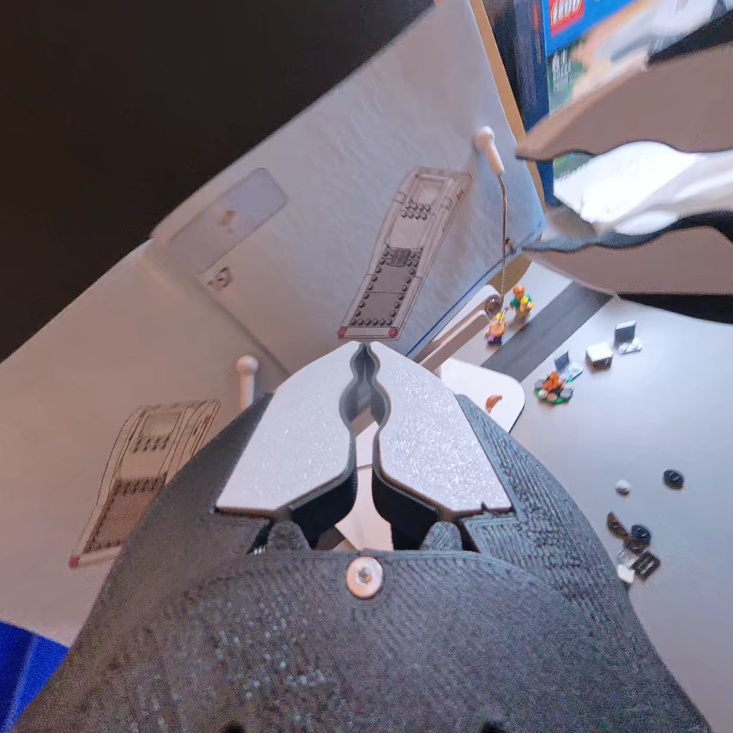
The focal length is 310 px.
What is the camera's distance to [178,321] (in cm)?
14.2

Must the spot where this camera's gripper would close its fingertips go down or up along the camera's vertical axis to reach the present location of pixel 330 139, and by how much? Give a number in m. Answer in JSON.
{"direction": "up", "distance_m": 0.096}

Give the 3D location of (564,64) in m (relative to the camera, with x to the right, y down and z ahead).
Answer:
(0.213, -0.324, 0.330)

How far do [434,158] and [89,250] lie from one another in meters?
0.17

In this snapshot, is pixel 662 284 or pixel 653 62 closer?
pixel 653 62

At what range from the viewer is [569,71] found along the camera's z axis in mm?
334

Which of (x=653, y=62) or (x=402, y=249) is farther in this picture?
(x=402, y=249)

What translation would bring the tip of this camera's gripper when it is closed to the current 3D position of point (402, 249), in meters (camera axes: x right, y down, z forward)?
(0.020, -0.055, 0.023)

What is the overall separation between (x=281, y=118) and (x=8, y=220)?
0.375 ft

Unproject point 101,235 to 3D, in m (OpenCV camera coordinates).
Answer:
(-0.109, -0.054, 0.127)

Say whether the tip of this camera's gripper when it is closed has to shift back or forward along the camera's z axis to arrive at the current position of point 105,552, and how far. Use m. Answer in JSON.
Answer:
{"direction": "forward", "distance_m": 0.021}

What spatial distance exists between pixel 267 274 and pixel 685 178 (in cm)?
35.2

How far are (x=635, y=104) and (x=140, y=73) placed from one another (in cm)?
18.3

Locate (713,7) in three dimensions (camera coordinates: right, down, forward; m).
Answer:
(0.335, -0.347, 0.297)

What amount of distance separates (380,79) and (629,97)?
0.331 feet

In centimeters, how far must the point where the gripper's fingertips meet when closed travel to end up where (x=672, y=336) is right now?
30.7

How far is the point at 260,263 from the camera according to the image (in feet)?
0.47

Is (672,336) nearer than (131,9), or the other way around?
(131,9)

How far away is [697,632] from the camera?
0.18 meters

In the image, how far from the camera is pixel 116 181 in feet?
0.40

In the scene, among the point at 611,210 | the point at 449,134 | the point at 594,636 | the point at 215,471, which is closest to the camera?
the point at 594,636

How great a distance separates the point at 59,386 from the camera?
137 millimetres

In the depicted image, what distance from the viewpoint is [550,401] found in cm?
29.0

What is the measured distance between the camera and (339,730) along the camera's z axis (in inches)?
1.43

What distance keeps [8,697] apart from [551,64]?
38.08 inches

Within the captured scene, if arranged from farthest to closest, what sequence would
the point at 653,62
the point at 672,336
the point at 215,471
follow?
the point at 672,336
the point at 653,62
the point at 215,471

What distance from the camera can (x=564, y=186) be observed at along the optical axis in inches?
15.59
